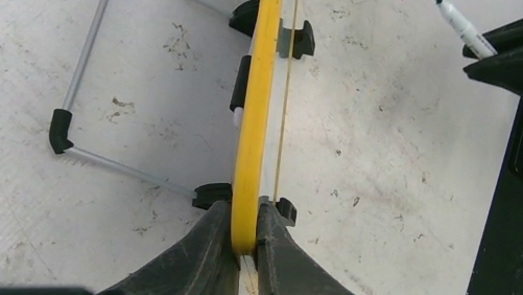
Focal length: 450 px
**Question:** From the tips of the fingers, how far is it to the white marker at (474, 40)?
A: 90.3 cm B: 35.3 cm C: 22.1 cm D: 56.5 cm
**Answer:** C

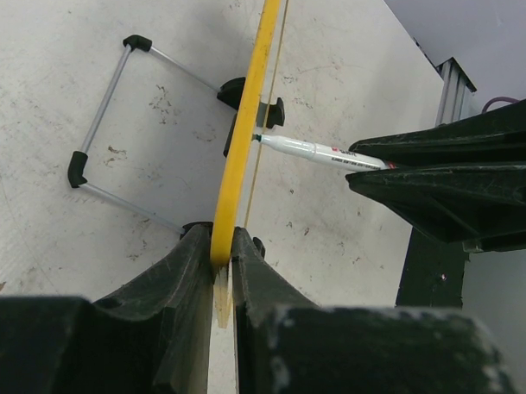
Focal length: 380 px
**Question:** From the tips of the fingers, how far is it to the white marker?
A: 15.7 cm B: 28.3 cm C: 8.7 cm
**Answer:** C

